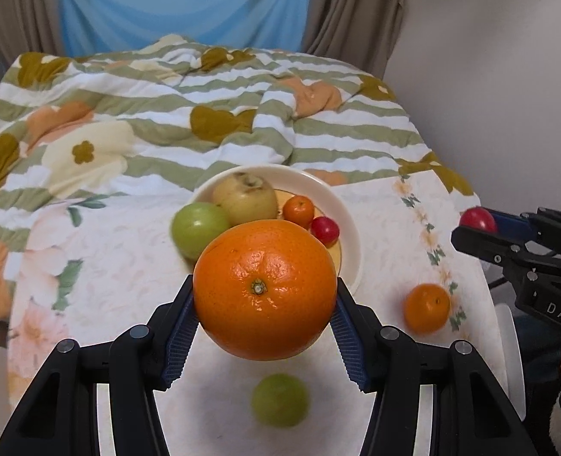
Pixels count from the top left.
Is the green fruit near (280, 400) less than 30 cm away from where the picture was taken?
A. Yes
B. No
A
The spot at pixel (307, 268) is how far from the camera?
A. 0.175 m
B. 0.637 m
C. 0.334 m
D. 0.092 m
D
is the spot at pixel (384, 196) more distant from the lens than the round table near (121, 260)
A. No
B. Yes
B
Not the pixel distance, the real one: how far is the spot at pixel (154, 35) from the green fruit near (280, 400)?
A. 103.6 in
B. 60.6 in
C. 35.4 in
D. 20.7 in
B
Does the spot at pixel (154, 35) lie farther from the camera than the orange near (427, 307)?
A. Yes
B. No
A
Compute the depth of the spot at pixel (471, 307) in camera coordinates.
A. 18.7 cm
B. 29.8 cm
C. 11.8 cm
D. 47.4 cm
B
